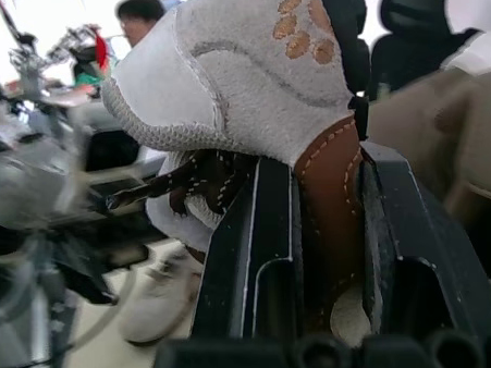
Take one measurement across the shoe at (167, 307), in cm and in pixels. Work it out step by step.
Physical span ≈ 6.3 cm
Edge pixels: (146, 284), (181, 322)
Span in pixels = sqrt((181 - 146)^2 + (322 - 284)^2) = 52 px
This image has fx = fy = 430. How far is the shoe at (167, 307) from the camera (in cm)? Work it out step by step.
Distance = focal length * physical span / span in pixels = 430 * 6.3 / 52 = 52.1 cm
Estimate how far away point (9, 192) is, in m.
0.310
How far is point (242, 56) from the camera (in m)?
0.087
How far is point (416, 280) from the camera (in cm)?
6.4
